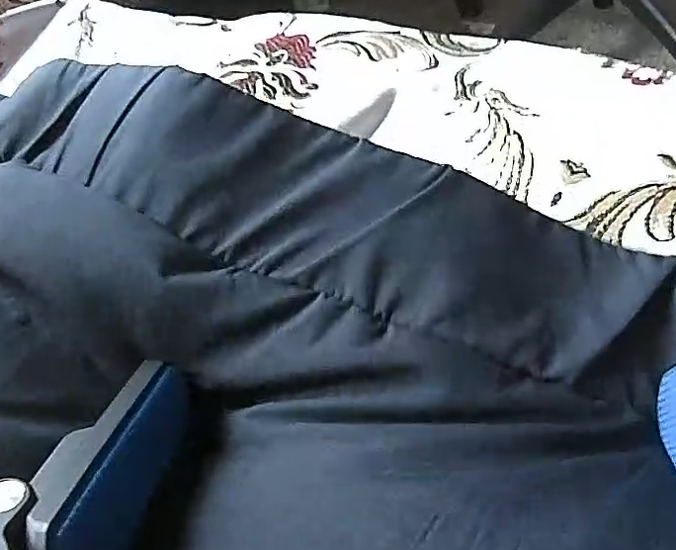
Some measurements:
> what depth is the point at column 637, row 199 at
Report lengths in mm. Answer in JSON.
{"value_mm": 205}
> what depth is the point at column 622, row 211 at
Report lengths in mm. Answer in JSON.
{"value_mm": 204}
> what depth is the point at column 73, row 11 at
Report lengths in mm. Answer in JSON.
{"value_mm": 470}
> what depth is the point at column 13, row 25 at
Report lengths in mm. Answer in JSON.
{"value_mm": 459}
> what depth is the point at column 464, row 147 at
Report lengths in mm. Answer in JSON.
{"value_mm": 253}
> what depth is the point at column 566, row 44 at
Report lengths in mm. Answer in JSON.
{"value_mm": 1033}
